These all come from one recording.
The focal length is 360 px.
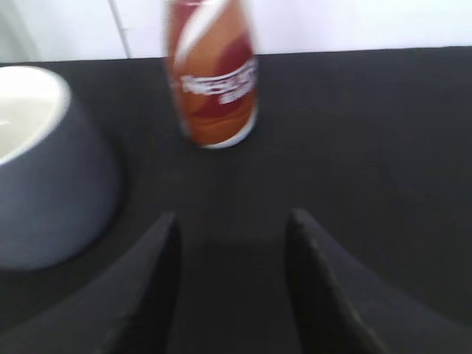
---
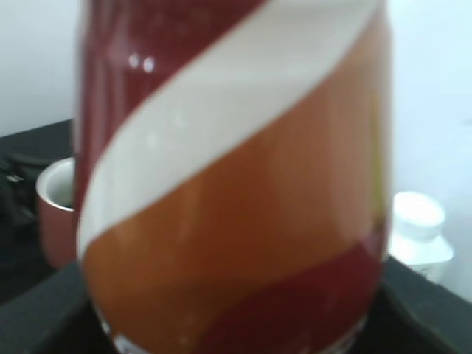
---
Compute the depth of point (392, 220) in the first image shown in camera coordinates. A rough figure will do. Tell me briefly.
It's about 21 centimetres away.
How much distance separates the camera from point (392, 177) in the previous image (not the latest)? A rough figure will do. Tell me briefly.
The camera is 22 centimetres from point (392, 177) in the previous image (not the latest).
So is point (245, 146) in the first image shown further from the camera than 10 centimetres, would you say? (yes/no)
Yes.
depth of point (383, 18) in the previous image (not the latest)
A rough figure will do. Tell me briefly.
Roughly 30 centimetres.
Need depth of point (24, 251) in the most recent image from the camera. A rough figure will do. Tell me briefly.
Estimated at 32 centimetres.
